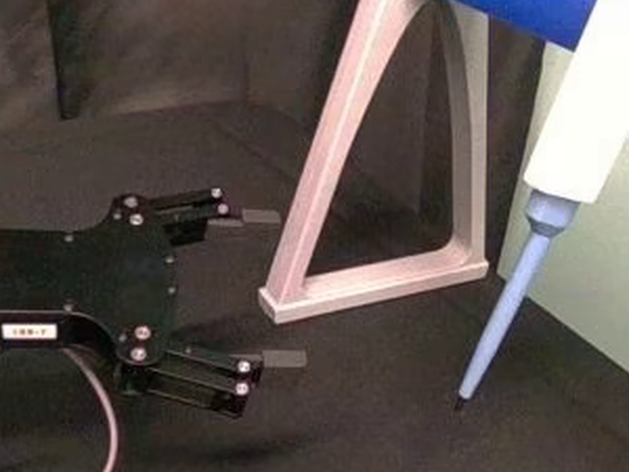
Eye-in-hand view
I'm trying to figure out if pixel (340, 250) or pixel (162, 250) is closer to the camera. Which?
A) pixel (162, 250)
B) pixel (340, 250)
A
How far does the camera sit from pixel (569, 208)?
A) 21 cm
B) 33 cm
B
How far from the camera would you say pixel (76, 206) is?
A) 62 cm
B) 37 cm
A
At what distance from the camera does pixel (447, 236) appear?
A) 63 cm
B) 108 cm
A
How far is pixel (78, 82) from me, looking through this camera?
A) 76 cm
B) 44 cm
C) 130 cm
A
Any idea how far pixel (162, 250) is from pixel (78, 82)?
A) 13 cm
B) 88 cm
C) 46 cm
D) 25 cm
C
